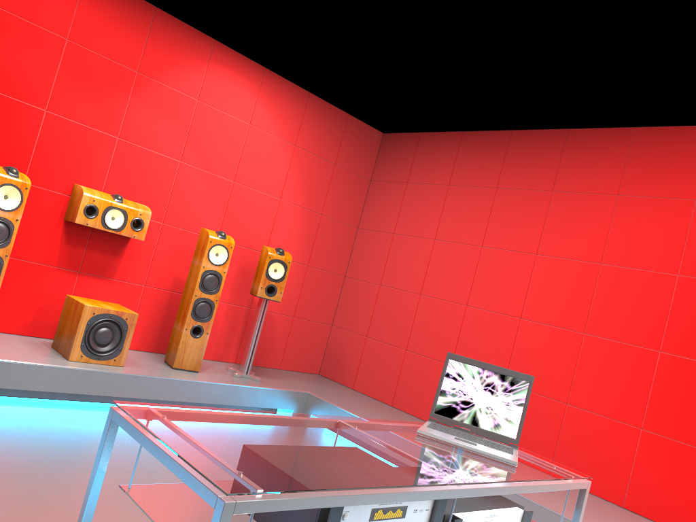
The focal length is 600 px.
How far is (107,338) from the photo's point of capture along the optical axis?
3855 millimetres

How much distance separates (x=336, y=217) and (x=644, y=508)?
3.47 meters

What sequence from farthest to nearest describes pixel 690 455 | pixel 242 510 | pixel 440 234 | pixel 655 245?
pixel 440 234 → pixel 655 245 → pixel 690 455 → pixel 242 510

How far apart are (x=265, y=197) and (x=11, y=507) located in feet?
11.1

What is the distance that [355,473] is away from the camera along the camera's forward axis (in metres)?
1.42

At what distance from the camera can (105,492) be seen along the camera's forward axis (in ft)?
8.52

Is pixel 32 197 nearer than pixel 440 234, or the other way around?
pixel 32 197

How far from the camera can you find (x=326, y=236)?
5.77 m

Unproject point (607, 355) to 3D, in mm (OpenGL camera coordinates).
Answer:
(1731, -633, -4024)

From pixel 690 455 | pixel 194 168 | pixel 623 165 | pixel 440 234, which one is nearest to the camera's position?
pixel 690 455

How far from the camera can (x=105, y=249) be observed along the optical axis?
4385 millimetres

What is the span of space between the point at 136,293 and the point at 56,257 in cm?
65

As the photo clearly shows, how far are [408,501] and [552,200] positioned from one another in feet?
11.6

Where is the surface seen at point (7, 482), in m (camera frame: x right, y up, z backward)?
(-1.38, -0.90, -2.44)

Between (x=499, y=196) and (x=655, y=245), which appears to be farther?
(x=499, y=196)

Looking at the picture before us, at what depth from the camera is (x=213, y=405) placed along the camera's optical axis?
4.48 meters

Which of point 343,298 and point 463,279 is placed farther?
point 343,298

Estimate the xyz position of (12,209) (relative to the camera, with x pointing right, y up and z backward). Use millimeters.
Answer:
(-1923, 294, -3455)

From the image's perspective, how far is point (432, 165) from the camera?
5.51 meters

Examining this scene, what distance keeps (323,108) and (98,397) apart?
3.13 m

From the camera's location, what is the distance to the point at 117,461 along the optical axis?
2.99 meters

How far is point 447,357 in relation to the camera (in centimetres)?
236

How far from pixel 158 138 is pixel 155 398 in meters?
1.92
